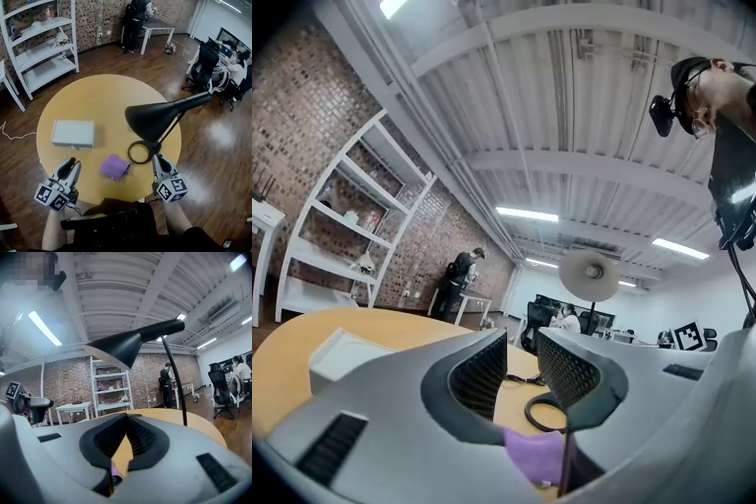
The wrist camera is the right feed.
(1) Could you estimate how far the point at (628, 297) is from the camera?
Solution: 3.72 m
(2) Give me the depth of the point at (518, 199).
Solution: 3.14 m
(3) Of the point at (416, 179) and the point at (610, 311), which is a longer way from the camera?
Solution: The point at (610, 311)
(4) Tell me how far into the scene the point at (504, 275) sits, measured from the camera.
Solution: 5.60 m
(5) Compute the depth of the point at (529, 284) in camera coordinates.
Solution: 4.93 m
